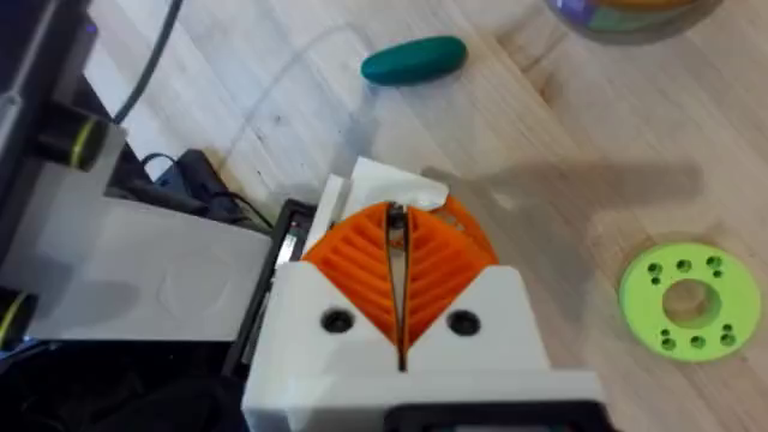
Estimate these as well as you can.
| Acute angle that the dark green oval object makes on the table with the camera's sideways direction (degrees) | 11° |
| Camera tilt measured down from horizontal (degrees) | 72° |
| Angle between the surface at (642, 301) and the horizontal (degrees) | 1° |
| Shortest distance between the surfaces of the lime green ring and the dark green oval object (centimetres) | 20.1 cm |
